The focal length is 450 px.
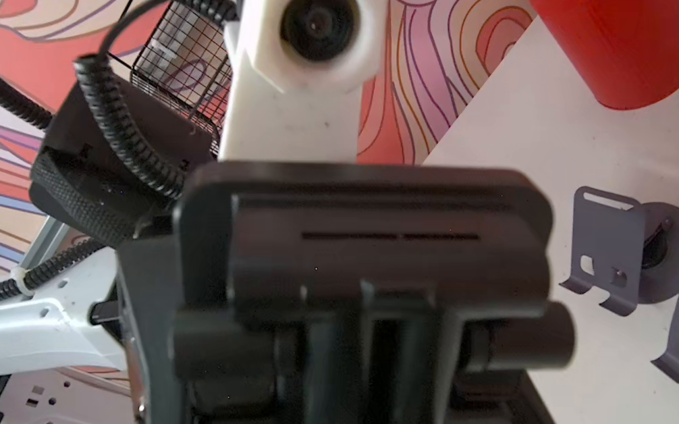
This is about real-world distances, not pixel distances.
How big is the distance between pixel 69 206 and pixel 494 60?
0.68 meters

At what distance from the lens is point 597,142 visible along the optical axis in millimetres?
466

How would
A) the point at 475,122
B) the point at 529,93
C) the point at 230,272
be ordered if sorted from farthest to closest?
the point at 475,122 → the point at 529,93 → the point at 230,272

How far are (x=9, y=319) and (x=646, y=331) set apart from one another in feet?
1.47

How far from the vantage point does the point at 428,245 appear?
7.6cm

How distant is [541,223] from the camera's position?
88 millimetres

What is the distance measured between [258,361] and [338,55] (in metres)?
0.08

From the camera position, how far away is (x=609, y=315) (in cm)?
37.0

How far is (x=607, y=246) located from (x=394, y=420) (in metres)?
0.34

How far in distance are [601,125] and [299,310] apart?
1.647 ft

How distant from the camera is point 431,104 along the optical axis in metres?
0.73

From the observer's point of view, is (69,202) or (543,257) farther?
(69,202)

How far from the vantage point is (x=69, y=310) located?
27.3 cm

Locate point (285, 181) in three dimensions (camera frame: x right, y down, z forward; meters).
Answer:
(-0.010, -0.005, 0.083)

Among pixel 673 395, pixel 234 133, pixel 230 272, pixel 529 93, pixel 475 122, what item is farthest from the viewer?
pixel 475 122

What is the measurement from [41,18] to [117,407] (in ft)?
1.43

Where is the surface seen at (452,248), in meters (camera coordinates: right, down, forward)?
(0.019, 0.006, 0.076)

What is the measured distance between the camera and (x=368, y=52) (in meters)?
0.13

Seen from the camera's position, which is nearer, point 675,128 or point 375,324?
point 375,324

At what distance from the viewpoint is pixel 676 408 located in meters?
0.30

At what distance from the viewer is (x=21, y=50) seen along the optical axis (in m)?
0.57

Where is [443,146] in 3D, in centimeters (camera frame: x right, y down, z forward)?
(15.5, -9.1, 67.5)

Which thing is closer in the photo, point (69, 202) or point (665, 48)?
point (69, 202)
